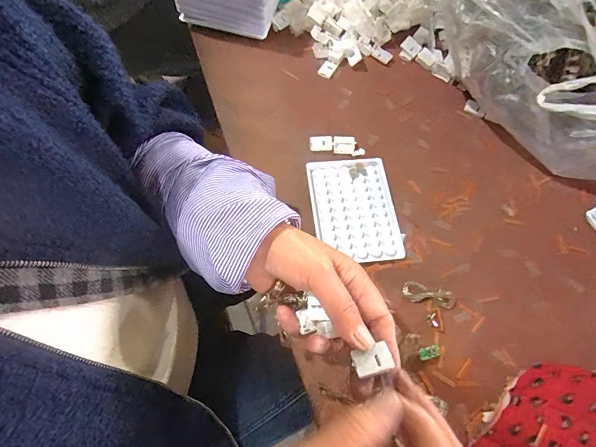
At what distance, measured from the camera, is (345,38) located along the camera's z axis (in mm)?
489

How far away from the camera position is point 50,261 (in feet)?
0.741

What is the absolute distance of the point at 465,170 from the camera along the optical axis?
421mm

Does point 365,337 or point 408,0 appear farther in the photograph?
point 408,0

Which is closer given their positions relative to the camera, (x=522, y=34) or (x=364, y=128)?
(x=522, y=34)

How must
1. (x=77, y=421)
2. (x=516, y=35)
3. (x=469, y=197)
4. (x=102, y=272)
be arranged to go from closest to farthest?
(x=77, y=421) < (x=102, y=272) < (x=516, y=35) < (x=469, y=197)

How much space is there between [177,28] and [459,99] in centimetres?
60.0

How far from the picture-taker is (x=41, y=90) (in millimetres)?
226

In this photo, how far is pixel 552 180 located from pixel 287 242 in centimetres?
37.0

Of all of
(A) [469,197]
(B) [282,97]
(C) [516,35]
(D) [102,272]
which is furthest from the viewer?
(B) [282,97]

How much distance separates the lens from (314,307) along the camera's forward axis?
0.262 m

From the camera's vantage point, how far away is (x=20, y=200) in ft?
0.665

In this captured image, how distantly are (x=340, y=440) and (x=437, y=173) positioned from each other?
33.0cm

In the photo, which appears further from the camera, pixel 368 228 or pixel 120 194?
pixel 368 228

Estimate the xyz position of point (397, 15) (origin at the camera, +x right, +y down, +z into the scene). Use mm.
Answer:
(148, -309, 502)

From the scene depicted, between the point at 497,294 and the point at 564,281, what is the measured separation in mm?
81

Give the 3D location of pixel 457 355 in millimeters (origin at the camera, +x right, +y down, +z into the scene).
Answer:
(157, 130, 334)

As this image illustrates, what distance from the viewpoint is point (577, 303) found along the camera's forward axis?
359 millimetres

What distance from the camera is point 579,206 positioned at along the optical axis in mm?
414

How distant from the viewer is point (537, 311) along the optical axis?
1.145ft

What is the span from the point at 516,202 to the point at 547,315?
0.133m

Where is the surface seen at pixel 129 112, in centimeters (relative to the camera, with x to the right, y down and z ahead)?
(-15.2, -10.0, 30.3)

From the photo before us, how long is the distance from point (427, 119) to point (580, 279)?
0.844ft
